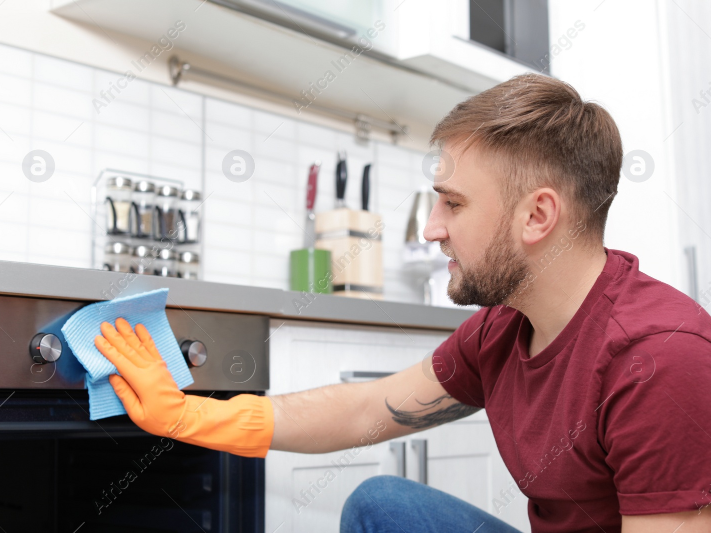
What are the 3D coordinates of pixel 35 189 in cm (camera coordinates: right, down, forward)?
(-65, -16, 146)

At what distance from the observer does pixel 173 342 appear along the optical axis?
1029 mm

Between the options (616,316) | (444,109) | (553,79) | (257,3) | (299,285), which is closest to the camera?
(616,316)

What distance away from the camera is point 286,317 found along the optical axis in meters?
1.21

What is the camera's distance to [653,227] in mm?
1845

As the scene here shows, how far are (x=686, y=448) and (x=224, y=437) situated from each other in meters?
0.61

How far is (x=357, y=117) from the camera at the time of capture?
2.12 meters

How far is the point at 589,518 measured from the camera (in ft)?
3.05

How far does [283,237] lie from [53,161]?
0.62m

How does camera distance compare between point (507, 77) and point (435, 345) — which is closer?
point (435, 345)

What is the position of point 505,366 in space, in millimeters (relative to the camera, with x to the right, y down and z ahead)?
(228, 152, 1105)

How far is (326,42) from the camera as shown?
1.64m

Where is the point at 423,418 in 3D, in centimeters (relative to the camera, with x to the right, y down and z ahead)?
(12, 26, 122)

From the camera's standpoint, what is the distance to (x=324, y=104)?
205 centimetres

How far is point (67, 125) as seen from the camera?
1534 mm

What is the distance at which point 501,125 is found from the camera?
1.04m

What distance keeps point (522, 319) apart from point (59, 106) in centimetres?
107

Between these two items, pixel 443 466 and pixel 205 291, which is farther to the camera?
pixel 443 466

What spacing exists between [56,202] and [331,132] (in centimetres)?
84

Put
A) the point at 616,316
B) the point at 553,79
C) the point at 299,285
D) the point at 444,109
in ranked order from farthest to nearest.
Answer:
the point at 444,109 → the point at 299,285 → the point at 553,79 → the point at 616,316

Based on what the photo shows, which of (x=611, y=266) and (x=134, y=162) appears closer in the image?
(x=611, y=266)

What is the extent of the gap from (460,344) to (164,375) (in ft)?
1.58

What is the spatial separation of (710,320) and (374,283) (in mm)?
1044
